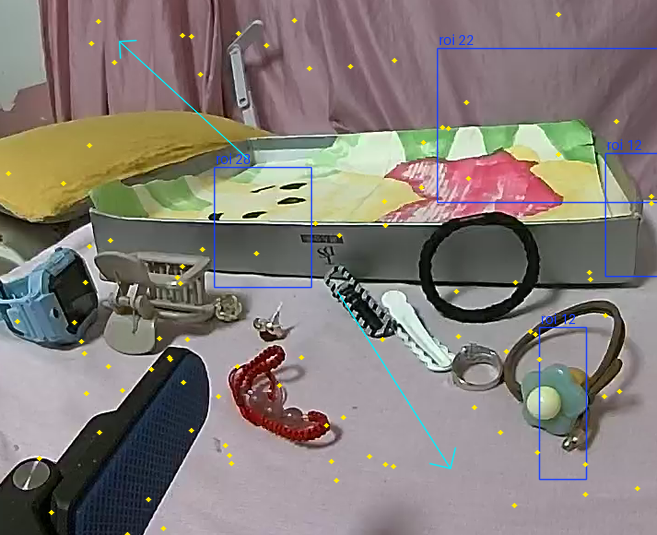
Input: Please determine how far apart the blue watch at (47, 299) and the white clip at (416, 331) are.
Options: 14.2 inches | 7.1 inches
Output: 7.1 inches
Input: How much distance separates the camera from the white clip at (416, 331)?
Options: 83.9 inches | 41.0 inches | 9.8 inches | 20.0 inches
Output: 9.8 inches
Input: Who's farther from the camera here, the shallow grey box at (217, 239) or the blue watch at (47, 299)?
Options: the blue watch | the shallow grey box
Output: the shallow grey box
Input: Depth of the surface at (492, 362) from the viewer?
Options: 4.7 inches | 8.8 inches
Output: 8.8 inches
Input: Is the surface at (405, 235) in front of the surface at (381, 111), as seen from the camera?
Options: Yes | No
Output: Yes
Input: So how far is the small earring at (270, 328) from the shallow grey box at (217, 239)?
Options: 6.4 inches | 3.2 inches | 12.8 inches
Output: 3.2 inches
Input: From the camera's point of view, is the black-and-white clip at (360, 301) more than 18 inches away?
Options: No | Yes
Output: No
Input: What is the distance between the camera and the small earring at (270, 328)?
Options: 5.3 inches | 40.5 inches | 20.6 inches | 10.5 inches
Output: 10.5 inches
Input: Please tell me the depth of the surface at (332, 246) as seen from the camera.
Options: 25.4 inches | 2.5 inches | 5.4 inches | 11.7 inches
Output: 11.7 inches
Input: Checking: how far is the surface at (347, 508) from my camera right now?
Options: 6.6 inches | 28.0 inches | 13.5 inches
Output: 6.6 inches
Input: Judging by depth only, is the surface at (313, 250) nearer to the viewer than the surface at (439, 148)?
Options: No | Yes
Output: Yes
